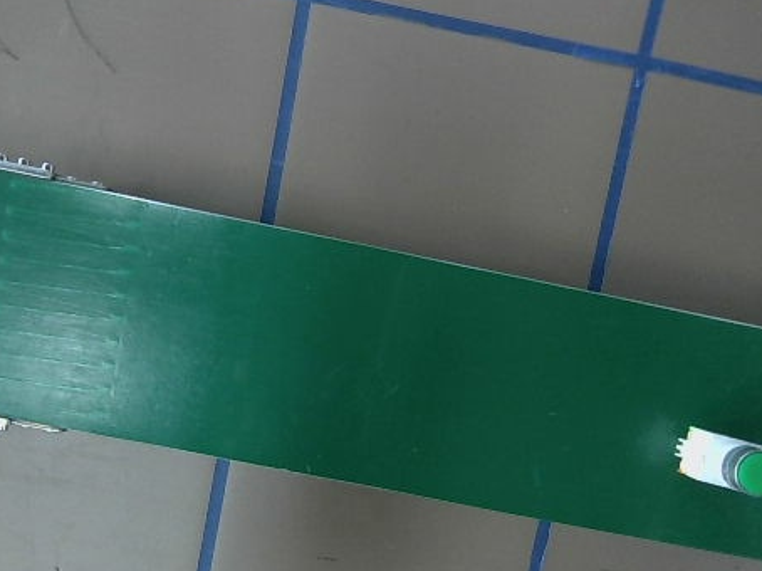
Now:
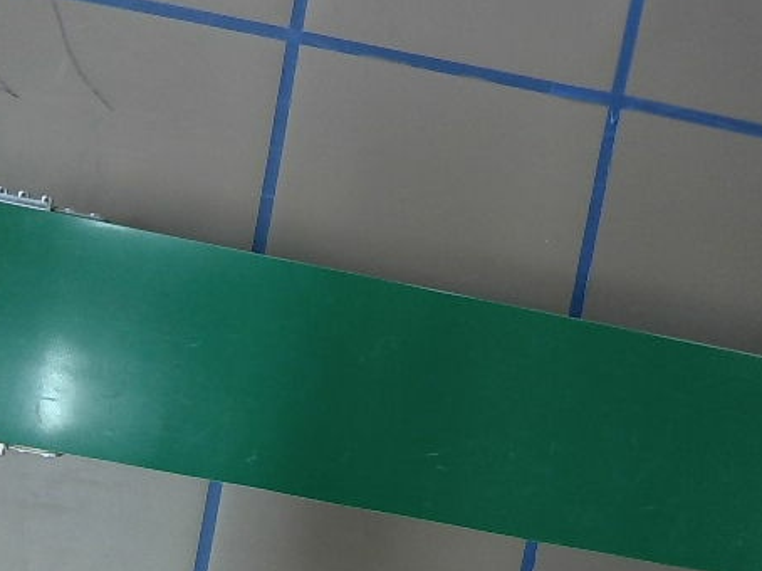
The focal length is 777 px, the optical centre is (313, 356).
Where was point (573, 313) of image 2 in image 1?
[591, 286]
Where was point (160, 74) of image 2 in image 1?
[165, 35]
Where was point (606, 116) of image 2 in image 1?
[631, 79]
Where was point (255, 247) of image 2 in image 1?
[264, 218]
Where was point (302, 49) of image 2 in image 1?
[314, 8]
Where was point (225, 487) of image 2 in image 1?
[233, 465]
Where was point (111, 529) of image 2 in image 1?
[117, 504]
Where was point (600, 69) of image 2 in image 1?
[626, 30]
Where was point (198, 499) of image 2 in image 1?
[205, 475]
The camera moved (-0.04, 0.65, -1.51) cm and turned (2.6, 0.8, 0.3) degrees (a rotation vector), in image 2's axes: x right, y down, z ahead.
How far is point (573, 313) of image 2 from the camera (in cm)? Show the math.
In image 1: (591, 286)
Lens distortion: small
Corrected for the turn = (591, 286) rotated by (-2.6, -0.8, -0.3) degrees = (578, 320)
Parallax in y = 320 − 313 = 7 px, too small to triangulate
Estimated depth ≈ 58.5 cm
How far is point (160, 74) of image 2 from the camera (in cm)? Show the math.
In image 1: (165, 35)
Lens distortion: small
Corrected for the turn = (165, 35) rotated by (-2.6, -0.8, -0.3) degrees = (155, 76)
Parallax in x = 155 − 160 = -5 px, too small to triangulate
Estimated depth ≈ 56.3 cm
